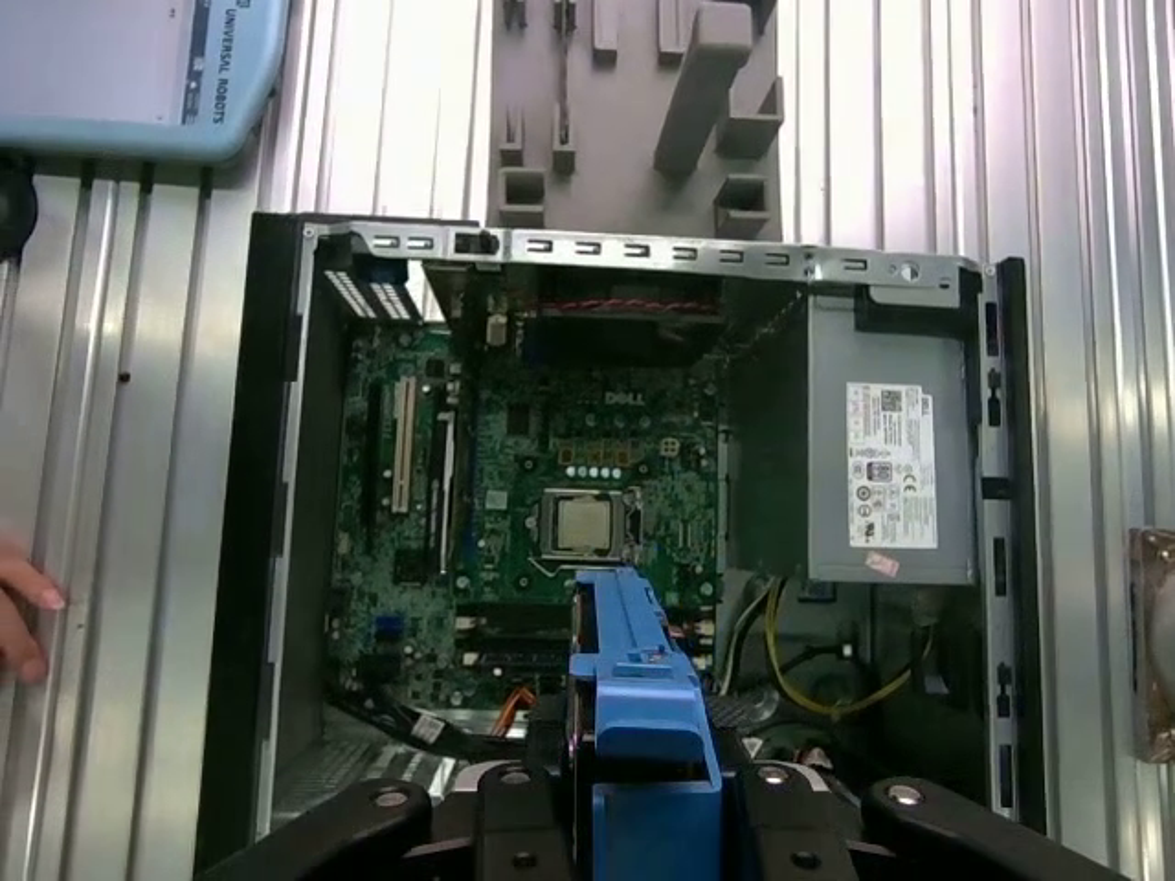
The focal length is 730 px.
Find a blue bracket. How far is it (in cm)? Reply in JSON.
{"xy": [654, 830], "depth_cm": 11.6}
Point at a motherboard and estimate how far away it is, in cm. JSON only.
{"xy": [500, 476], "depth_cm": 47.4}
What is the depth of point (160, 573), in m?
0.47
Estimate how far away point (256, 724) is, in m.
0.30
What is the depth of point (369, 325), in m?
0.48
